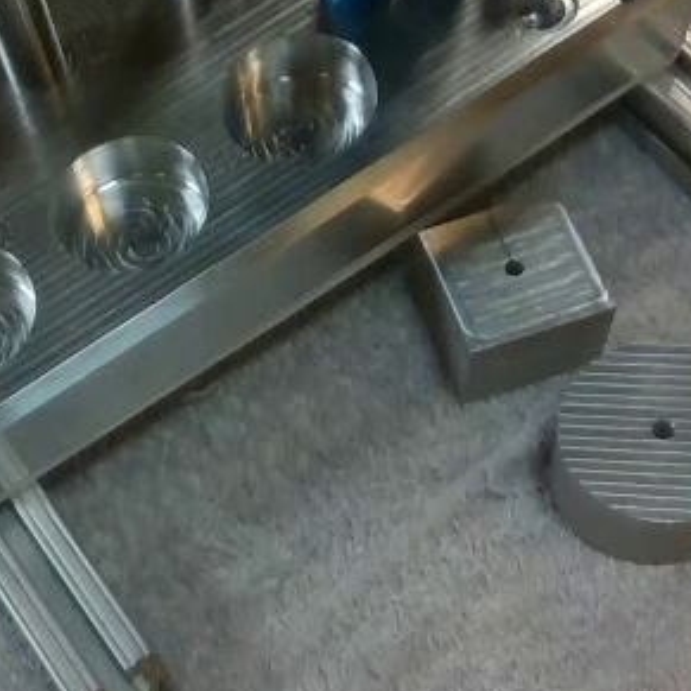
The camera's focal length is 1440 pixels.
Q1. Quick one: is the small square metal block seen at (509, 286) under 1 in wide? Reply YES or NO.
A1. NO

